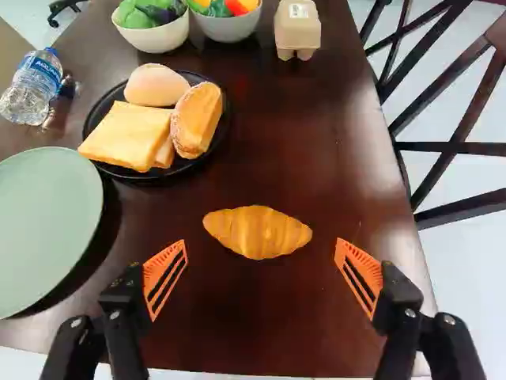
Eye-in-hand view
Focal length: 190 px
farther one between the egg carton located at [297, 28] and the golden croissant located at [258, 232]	the egg carton
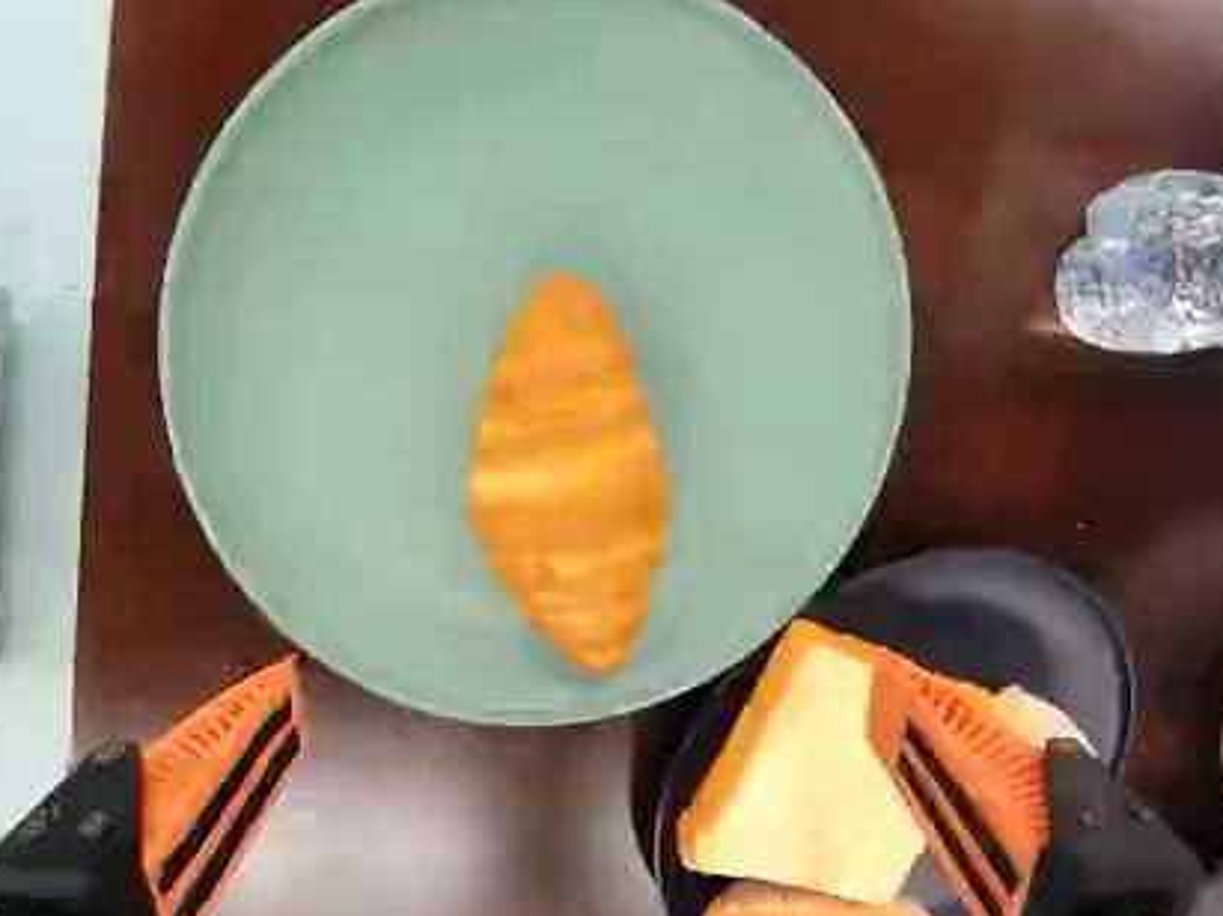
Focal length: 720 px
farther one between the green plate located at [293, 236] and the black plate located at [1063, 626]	the black plate
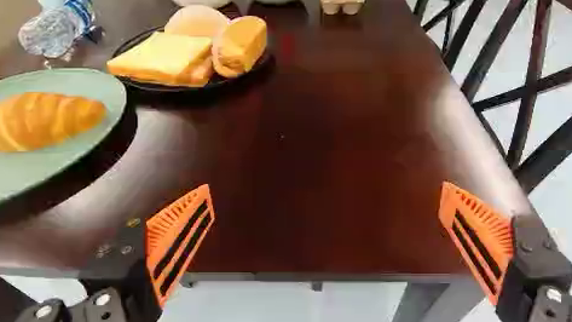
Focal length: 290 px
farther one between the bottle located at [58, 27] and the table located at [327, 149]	the bottle
